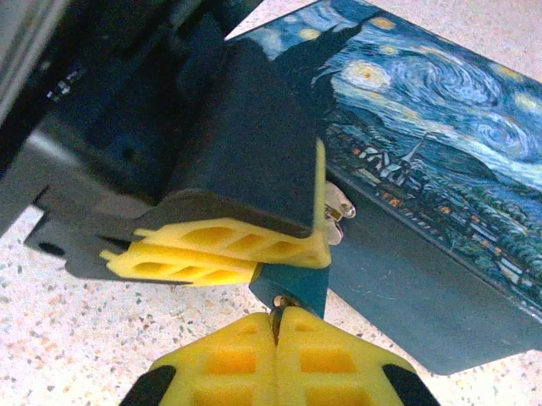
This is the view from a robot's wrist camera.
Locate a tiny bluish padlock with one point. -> (281, 301)
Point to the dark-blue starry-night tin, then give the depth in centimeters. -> (440, 136), 13.1 cm
